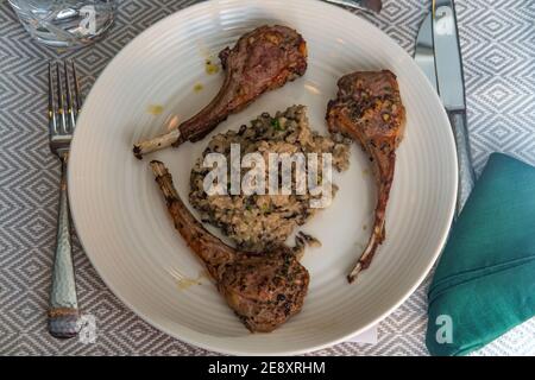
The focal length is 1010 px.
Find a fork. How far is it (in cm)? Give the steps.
Location: (63, 239)
Endpoints: (63, 63), (63, 336)
Apparent span = 336 - 63 = 273 px
Physical span: about 19.5 cm
Depth = focal length * physical span / apparent span = 1010 * 19.5 / 273 = 72.1 cm
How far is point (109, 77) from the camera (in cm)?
74.4
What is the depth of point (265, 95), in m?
0.76
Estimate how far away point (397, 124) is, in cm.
72.7
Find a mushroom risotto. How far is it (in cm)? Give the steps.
Location: (265, 208)
Endpoints: (221, 228), (309, 128)
Apparent span = sqrt((309 - 221)^2 + (228 - 128)^2) = 133 px
Physical span: about 9.4 cm
Depth = focal length * physical span / apparent span = 1010 * 9.4 / 133 = 71.4 cm
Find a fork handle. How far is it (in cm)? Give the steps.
Location: (63, 272)
Endpoints: (63, 336), (65, 153)
Apparent span = sqrt((65 - 63)^2 + (336 - 153)^2) = 183 px
Physical span: about 12.9 cm
Depth = focal length * physical span / apparent span = 1010 * 12.9 / 183 = 71.2 cm
